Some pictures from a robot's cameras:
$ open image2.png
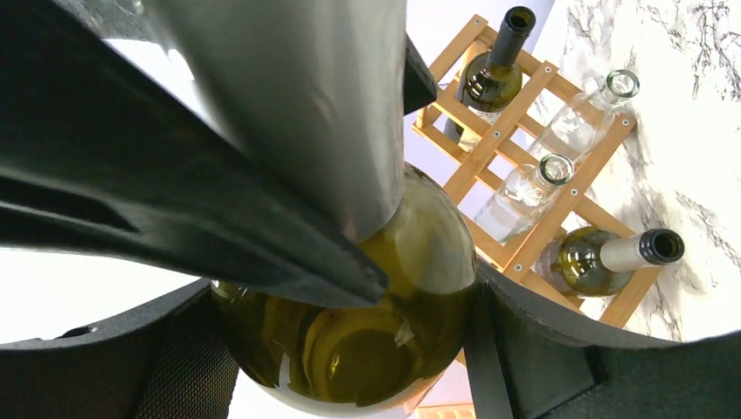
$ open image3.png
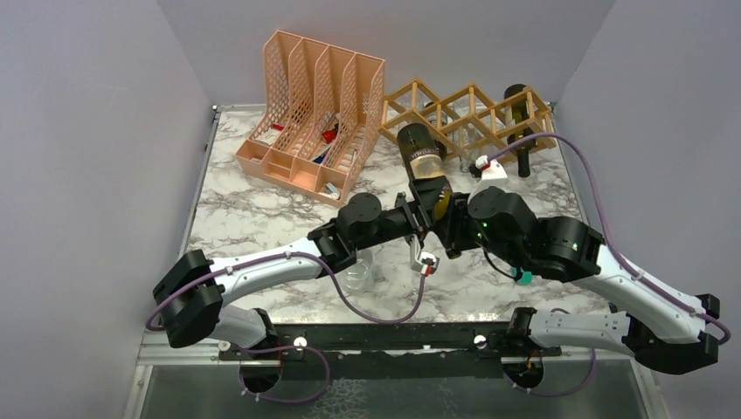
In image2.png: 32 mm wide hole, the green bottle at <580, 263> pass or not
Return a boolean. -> False
